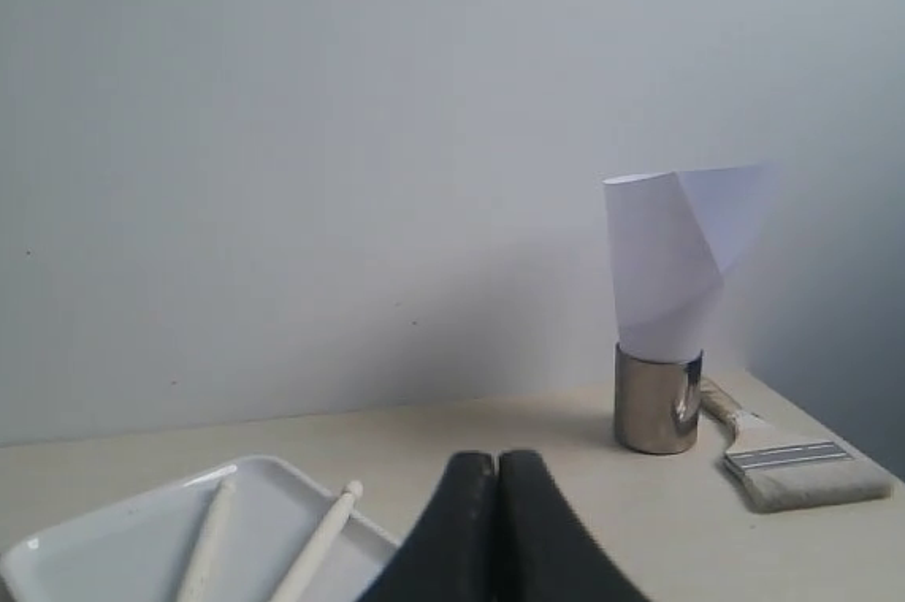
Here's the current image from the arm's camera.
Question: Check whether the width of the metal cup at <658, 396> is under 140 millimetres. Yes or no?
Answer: Yes.

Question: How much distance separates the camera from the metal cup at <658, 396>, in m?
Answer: Roughly 0.609 metres from the viewpoint.

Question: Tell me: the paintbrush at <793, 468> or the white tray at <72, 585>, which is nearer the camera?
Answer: The white tray is closer to the camera.

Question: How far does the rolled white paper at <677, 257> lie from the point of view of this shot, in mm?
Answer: Roughly 544 millimetres.

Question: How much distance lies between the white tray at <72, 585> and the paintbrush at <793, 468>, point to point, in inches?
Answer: Around 19.3 inches, point to point.

